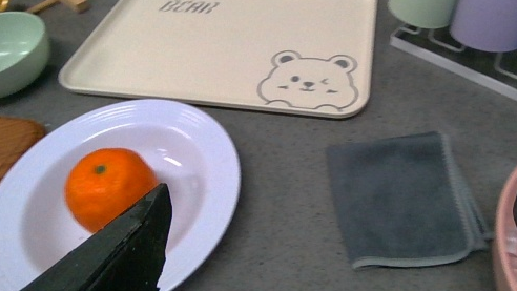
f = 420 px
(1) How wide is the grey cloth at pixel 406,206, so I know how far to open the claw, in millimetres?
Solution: about 121 millimetres
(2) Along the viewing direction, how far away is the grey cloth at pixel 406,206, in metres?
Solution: about 0.372 metres
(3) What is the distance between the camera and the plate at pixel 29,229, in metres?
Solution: about 0.353 metres
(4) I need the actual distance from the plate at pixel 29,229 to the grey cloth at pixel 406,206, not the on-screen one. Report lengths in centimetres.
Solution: about 32.5 centimetres
